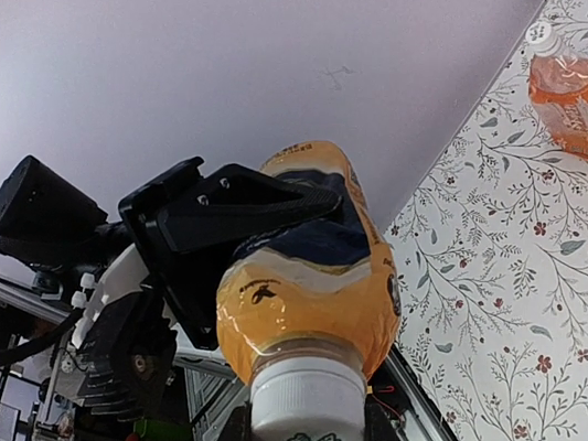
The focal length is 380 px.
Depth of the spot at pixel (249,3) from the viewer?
It's roughly 458 millimetres from the lens.
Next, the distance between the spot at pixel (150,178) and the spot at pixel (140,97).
Around 121 millimetres, point to point.
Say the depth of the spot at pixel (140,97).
About 477 millimetres from the camera.
